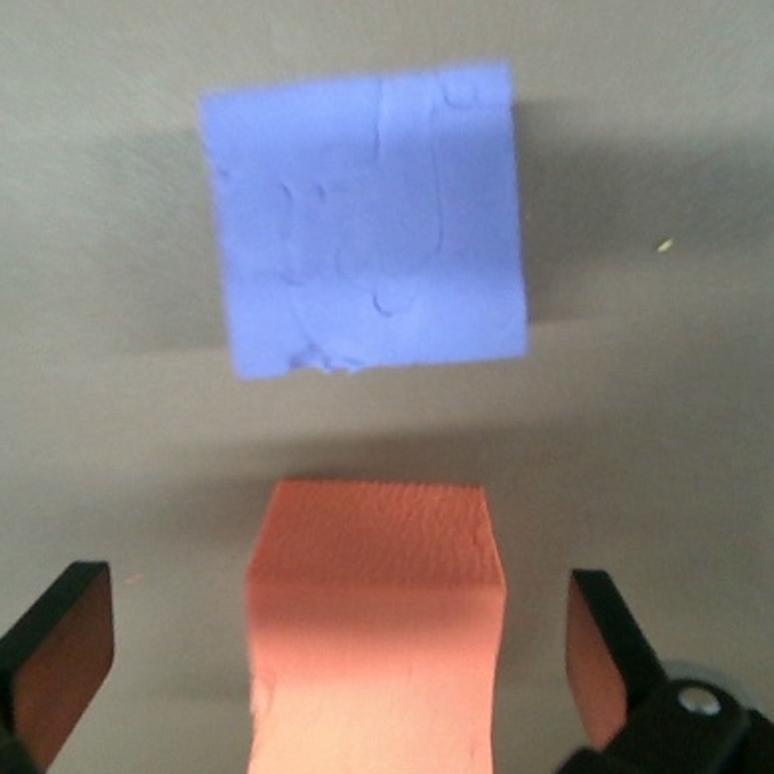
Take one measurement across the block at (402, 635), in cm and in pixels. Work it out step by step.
True size ≈ 5.6 cm
Endpoints: (248, 635), (499, 635)
Apparent size = 499 - 248 = 251 px
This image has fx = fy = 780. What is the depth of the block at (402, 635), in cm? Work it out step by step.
Depth = focal length · true size / apparent size = 780 · 5.6 / 251 = 17.4 cm
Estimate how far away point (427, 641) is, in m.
0.172
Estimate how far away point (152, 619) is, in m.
0.234
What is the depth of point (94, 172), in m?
0.211
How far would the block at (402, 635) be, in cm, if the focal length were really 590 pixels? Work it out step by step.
Depth = focal length · true size / apparent size = 590 · 5.6 / 251 = 13.2 cm
